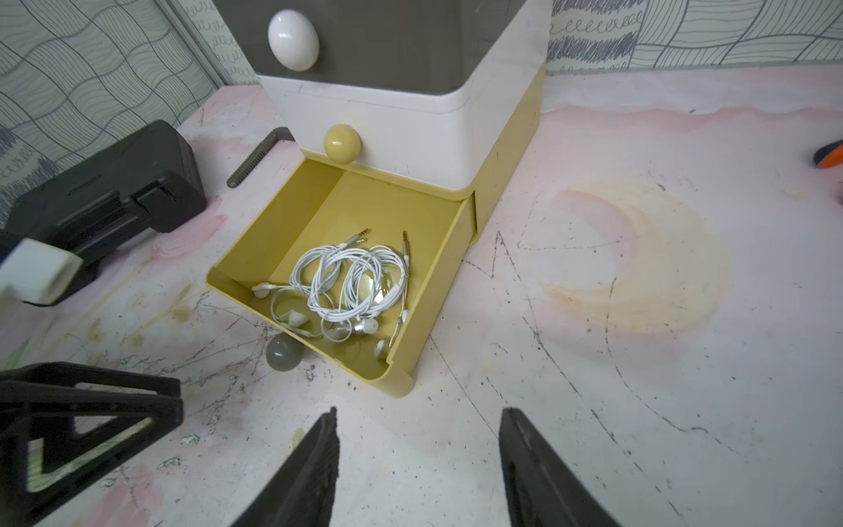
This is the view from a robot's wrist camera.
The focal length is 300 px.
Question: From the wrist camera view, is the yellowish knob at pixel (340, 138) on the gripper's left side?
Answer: yes

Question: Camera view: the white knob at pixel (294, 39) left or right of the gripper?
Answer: left

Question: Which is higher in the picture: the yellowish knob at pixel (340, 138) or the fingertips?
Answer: the yellowish knob at pixel (340, 138)

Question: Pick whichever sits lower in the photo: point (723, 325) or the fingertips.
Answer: the fingertips

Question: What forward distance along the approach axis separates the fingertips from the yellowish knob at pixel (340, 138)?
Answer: about 177 millimetres

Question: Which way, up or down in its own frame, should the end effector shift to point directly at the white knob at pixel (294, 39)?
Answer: up

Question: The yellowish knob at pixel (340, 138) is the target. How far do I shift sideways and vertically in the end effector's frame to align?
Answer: left: 61 millimetres / up: 63 millimetres

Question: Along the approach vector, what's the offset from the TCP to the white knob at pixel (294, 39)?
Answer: about 143 millimetres

